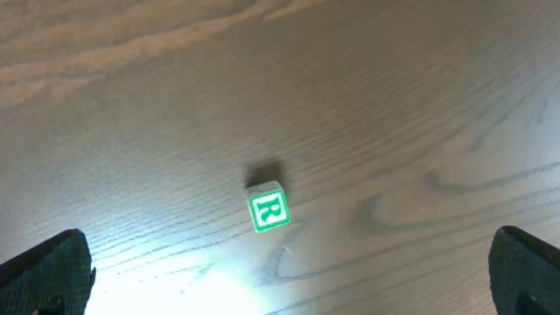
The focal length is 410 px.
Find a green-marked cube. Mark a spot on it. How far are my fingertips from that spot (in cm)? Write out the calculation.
Where the fingertips would meet: at (282, 260), depth ≈ 9.5 cm
Green-marked cube: at (268, 208), depth ≈ 33.1 cm
Ahead = object depth − fingertip depth = 33.1 − 9.5 = 23.6 cm
Right of the fingertips ≈ -1.1 cm
Down from the fingertips ≈ 4.5 cm
Total distance = √(ahead² + right² + down²) = √(23.6² + (-1.1)² + 4.5²) = 24.1 cm
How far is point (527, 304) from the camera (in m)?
0.078
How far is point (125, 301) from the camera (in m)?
0.346
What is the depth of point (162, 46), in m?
0.340
